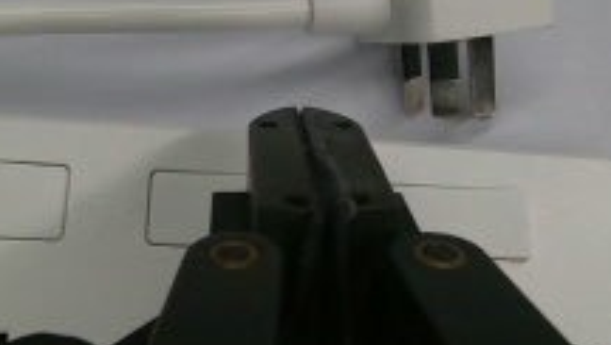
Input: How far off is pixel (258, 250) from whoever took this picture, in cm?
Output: 7.4 cm.
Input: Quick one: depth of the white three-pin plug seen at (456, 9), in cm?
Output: About 12.4 cm.
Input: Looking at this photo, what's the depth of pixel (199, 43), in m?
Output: Close to 0.145 m.
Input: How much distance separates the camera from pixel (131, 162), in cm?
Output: 11.0 cm, roughly.
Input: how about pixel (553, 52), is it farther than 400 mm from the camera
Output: no
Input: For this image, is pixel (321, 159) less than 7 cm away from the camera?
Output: no
